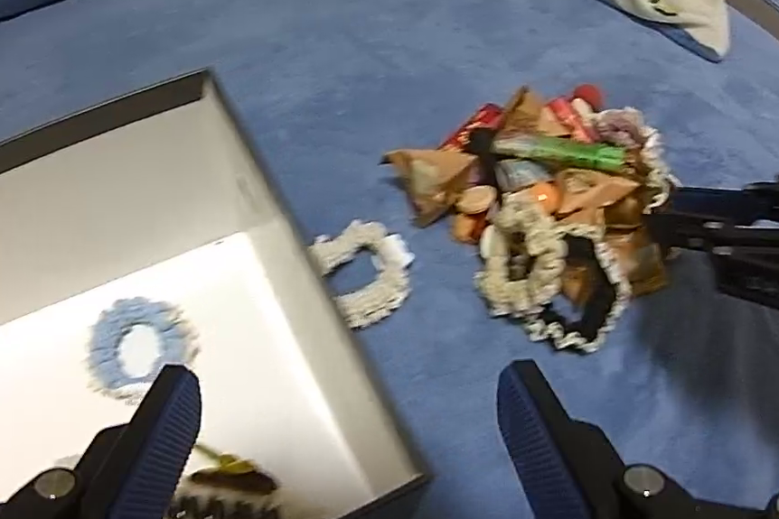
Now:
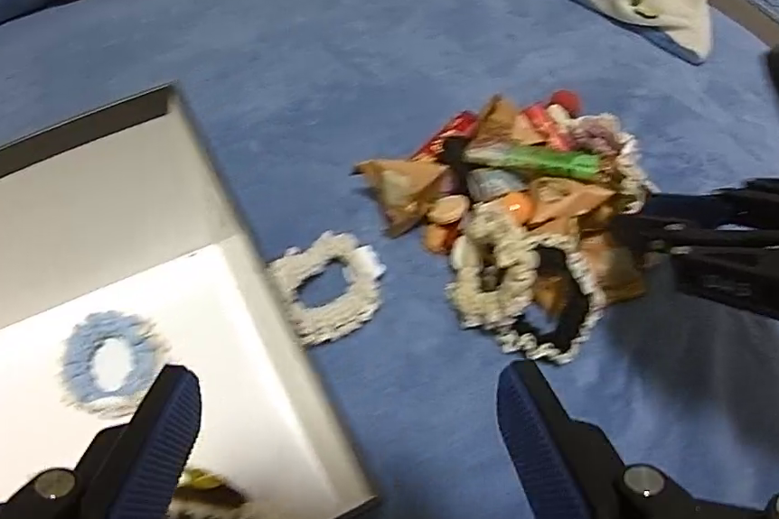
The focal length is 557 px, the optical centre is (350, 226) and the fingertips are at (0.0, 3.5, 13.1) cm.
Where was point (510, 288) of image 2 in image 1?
[540, 277]
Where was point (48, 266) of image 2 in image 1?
[74, 252]
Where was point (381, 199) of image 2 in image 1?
[410, 189]
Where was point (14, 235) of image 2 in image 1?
[40, 219]
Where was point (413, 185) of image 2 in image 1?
[441, 175]
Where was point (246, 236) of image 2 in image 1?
[286, 220]
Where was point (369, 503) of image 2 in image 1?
[406, 486]
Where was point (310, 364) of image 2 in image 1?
[354, 346]
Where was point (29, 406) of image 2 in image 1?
[50, 393]
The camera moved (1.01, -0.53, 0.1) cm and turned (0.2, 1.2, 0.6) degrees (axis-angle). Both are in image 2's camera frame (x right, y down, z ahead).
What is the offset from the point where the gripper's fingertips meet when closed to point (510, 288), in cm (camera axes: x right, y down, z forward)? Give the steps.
In image 1: (540, 277)
Lens distortion: too large to triangulate
Estimated depth ≈ 27.3 cm
Right of the camera ≈ 8.1 cm
Down from the camera ≈ 3.2 cm
Offset = (right, down, depth) - fingertips = (8.1, 3.2, 27.3) - (0.0, 3.5, 13.1) = (8.1, -0.3, 14.2) cm
Would the fingertips close on that exact spot? no
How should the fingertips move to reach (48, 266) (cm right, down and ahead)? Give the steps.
In image 1: (74, 252)
Lens distortion: too large to triangulate
Estimated depth ≈ 27.9 cm
Right of the camera ≈ -16.9 cm
Down from the camera ≈ 2.3 cm
Offset = (right, down, depth) - fingertips = (-16.9, 2.3, 27.9) - (0.0, 3.5, 13.1) = (-16.9, -1.2, 14.8) cm
Would the fingertips close on that exact spot? no
